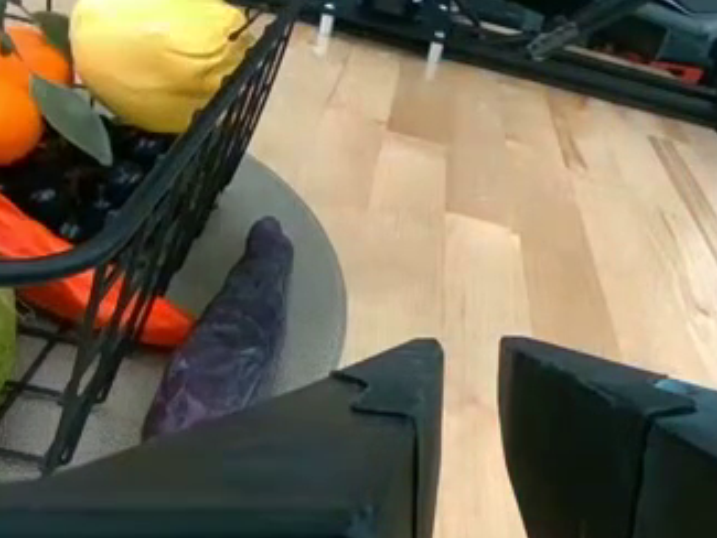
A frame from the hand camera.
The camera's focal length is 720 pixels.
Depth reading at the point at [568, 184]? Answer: 0.517 meters
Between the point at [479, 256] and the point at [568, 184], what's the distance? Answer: 0.136 meters
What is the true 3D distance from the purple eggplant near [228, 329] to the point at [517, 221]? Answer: 0.251 meters
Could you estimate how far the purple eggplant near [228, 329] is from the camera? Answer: 0.268 meters
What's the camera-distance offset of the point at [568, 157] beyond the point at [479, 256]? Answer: 0.128 meters
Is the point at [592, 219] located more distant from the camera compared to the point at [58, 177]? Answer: yes
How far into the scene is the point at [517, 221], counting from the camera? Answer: 0.461 meters
